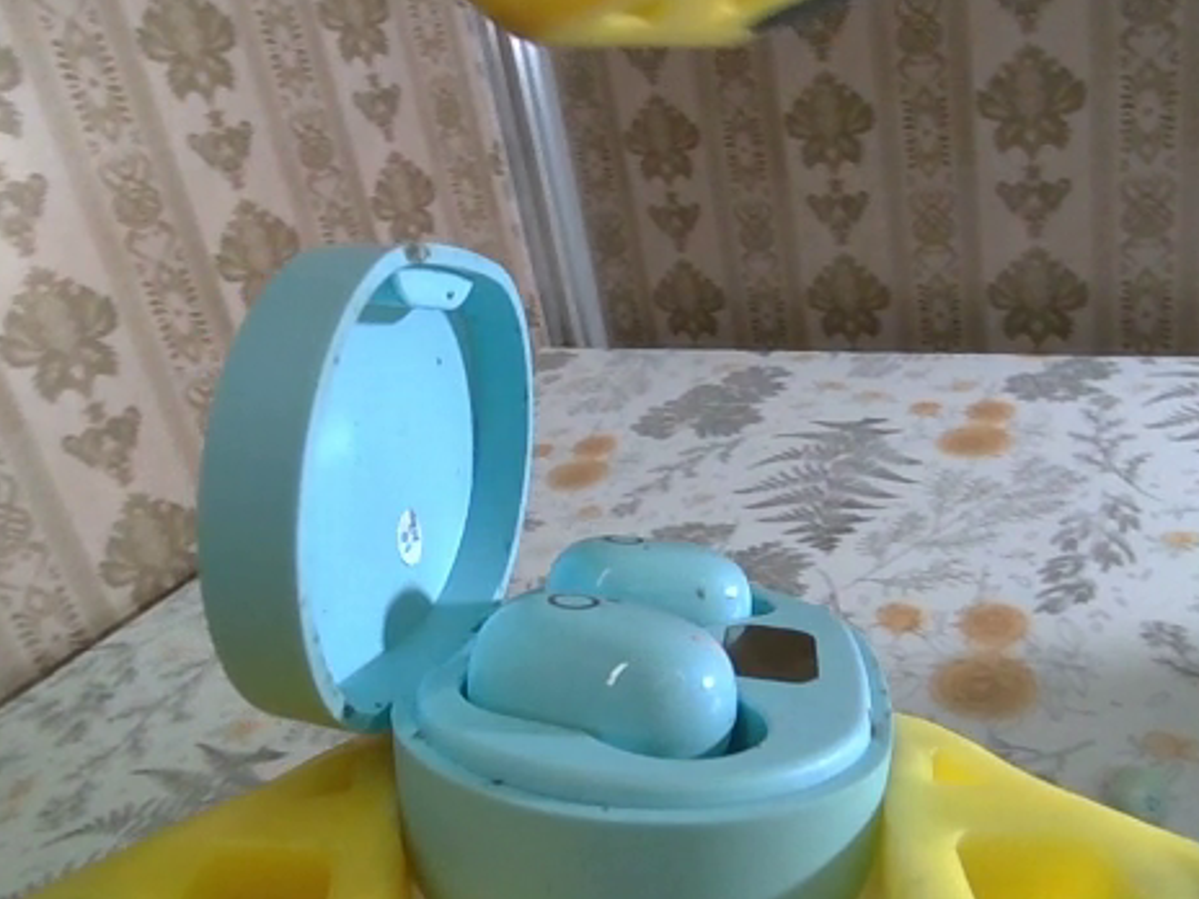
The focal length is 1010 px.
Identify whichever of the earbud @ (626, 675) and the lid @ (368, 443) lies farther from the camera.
lid
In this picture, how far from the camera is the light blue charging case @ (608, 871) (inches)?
2.5
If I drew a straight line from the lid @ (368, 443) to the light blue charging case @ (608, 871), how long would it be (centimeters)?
4.6
